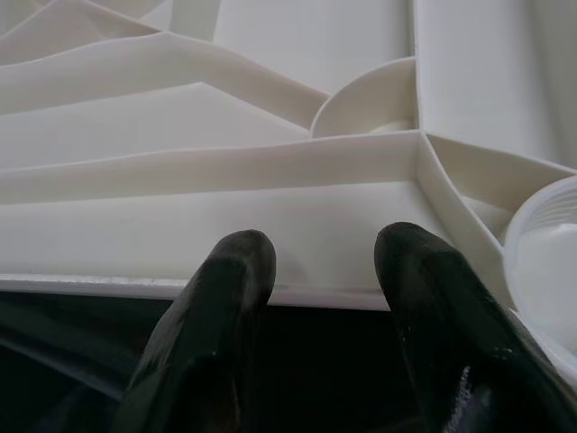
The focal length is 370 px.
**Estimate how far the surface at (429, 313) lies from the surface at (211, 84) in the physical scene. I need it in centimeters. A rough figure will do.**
About 16 cm

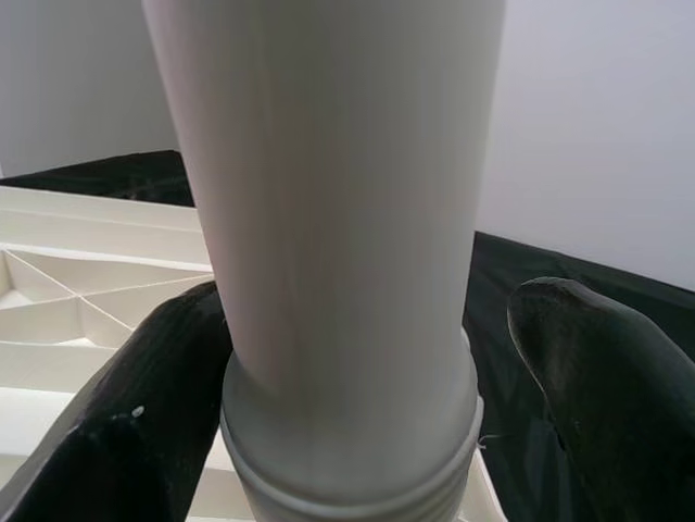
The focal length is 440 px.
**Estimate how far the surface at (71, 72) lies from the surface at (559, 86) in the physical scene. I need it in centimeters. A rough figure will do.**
About 81 cm

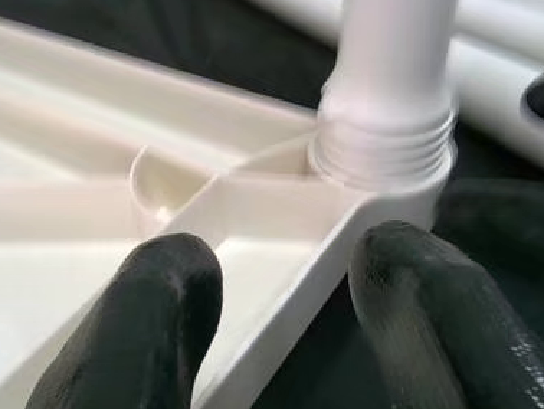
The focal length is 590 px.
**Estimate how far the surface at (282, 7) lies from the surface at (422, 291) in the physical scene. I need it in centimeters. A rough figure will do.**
About 37 cm

